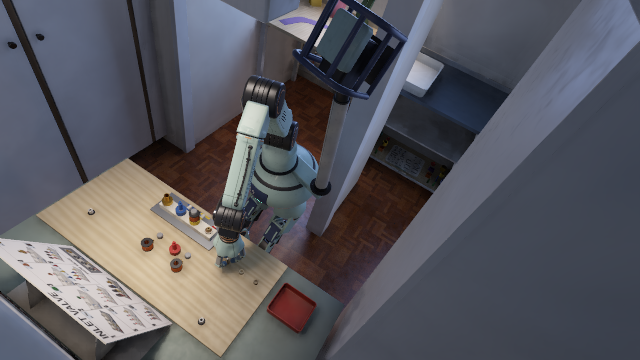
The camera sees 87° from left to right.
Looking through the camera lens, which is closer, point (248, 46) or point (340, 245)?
point (340, 245)

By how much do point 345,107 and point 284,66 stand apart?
2.49 metres

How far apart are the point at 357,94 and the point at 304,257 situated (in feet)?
5.23

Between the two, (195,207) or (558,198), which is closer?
(558,198)

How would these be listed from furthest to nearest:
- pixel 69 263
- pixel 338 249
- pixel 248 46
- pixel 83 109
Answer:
1. pixel 248 46
2. pixel 338 249
3. pixel 83 109
4. pixel 69 263

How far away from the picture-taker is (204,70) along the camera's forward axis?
90.98 inches

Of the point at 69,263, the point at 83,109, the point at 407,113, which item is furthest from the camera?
the point at 407,113

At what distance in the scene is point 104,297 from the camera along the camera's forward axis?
0.90 m

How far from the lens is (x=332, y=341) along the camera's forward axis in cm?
113.4

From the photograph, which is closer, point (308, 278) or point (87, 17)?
point (87, 17)

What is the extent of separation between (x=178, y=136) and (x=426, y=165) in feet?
6.74

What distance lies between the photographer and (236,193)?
2.988ft

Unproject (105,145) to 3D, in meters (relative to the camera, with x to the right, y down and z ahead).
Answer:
(-1.342, -0.216, 2.126)

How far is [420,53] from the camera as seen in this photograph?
2.59m

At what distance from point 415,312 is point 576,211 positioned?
33.4cm

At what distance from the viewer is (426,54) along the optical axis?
275.6 centimetres

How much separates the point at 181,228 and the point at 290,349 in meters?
0.55

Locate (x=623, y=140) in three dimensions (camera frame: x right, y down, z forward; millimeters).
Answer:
(263, -34, 294)

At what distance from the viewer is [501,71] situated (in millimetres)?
2677

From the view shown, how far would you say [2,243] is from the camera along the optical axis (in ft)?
2.73

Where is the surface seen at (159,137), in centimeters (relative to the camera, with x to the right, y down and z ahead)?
(-119.5, -31.6, 253.0)

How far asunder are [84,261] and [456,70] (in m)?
2.69

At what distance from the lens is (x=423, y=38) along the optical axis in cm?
181.9
